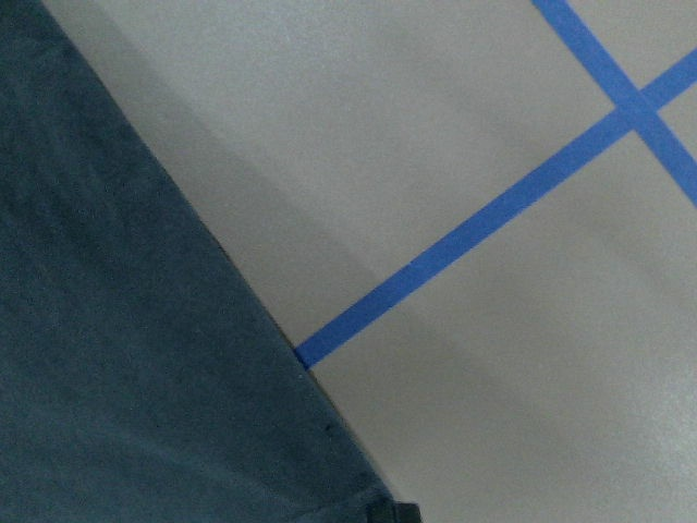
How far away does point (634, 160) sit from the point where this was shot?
18.7 centimeters

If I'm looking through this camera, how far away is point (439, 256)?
19.5 centimeters

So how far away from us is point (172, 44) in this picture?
20.8 centimeters

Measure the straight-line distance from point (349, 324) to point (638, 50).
15.0 centimeters

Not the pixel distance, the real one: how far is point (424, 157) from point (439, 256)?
3.9 centimeters

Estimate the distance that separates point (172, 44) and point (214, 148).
4.7 centimeters

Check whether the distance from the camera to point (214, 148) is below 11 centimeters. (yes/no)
no

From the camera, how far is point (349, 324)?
19.8 centimeters

